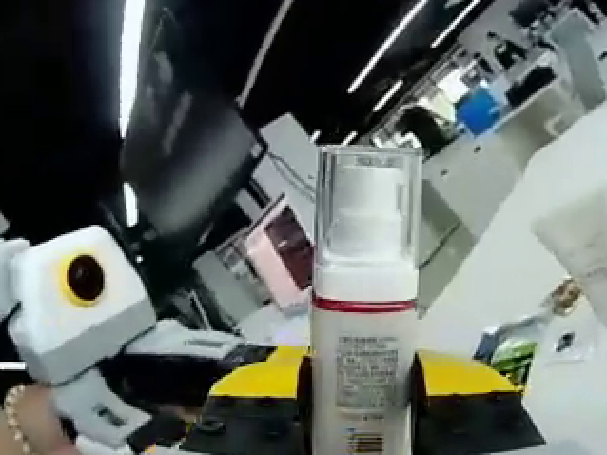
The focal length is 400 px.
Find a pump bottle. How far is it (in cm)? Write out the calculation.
Position in the image: (364, 330)
Edges: (310, 326), (417, 329)
Size in pixels = √((417 - 310)² + (329 - 326)²) = 107 px
Actual size ≈ 2.8 cm
Distance = focal length · actual size / size in pixels = 400 · 2.8 / 107 = 10.5 cm
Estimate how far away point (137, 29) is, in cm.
194.5
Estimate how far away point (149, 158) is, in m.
0.902
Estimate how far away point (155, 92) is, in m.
0.779
